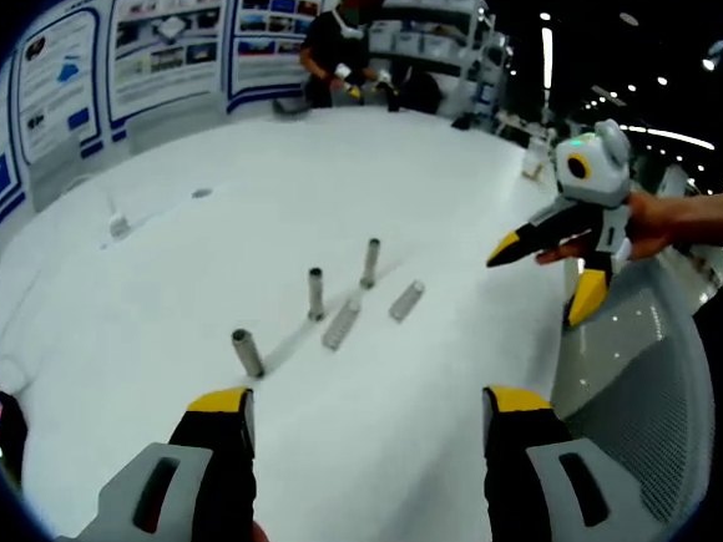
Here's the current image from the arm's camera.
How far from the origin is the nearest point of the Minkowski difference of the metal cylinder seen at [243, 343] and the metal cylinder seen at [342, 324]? about 6 centimetres
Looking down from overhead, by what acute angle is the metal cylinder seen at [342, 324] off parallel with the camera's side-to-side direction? about 68 degrees
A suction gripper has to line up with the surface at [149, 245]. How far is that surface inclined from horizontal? about 0 degrees
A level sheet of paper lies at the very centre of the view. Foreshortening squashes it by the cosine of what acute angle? about 48 degrees
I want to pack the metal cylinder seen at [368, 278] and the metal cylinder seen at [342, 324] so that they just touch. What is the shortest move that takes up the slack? about 2 centimetres
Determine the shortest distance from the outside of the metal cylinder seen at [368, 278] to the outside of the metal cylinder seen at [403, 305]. about 3 centimetres
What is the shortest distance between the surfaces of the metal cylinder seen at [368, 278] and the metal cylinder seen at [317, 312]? about 6 centimetres
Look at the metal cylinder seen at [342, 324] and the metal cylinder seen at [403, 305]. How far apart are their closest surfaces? about 3 centimetres
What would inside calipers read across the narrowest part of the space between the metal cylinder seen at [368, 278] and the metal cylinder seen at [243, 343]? about 13 centimetres
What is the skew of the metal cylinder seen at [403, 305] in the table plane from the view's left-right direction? about 53 degrees
